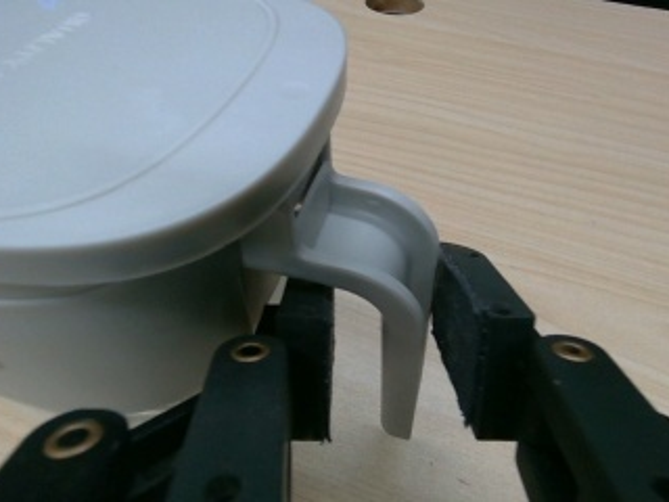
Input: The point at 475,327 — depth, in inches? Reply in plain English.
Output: The depth at the point at 475,327 is 2.9in.
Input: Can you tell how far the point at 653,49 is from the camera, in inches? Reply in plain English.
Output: The z-distance from the camera to the point at 653,49 is 12.8in.
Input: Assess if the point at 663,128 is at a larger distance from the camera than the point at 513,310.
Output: Yes.
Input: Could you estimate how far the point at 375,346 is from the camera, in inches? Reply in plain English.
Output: Seen from the camera, the point at 375,346 lies at a depth of 6.6in.
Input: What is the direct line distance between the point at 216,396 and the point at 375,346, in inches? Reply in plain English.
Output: Measured in 3D, the distance from the point at 216,396 to the point at 375,346 is 4.4in.
